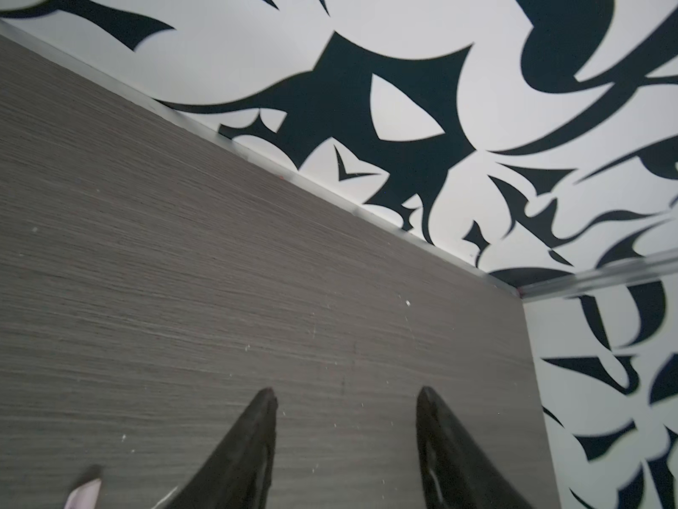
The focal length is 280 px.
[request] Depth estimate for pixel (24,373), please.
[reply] About 21.9cm.
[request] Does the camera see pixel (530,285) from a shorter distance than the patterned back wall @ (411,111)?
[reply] No.
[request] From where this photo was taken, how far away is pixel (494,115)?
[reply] About 33.4cm.
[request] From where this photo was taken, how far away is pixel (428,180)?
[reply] About 43.8cm.
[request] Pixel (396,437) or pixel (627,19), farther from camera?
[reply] Pixel (396,437).
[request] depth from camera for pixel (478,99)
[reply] About 31.9cm.
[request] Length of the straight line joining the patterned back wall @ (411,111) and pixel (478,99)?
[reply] About 7.6cm.
